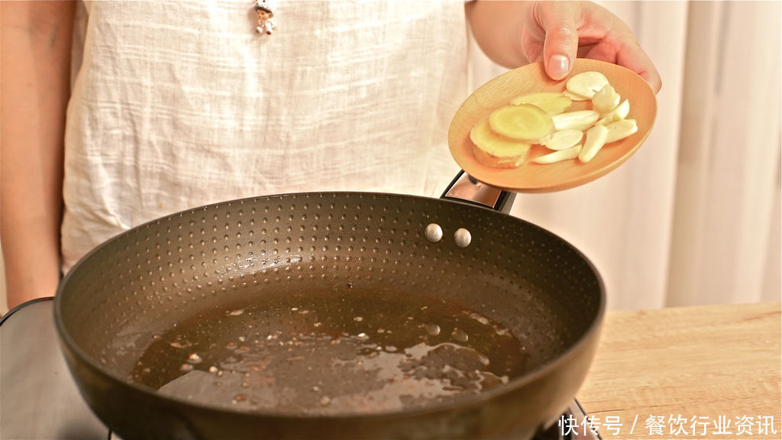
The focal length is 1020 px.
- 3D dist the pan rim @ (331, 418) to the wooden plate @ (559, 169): 294 mm
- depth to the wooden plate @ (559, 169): 708 mm
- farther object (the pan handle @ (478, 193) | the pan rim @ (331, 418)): the pan handle
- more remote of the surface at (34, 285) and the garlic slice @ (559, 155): the surface at (34, 285)
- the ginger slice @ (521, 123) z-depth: 713 mm
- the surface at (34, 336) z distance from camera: 697 mm
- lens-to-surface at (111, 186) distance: 889 mm
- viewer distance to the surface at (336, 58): 885 mm
